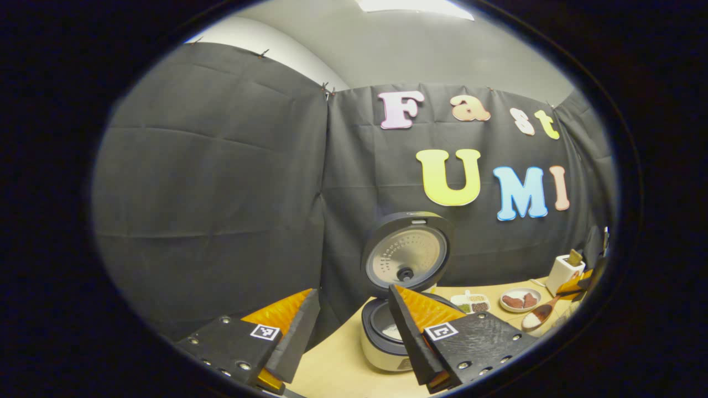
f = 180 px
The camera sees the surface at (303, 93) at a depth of 91 cm.
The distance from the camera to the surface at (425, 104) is 90 cm.
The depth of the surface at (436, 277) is 39 cm.
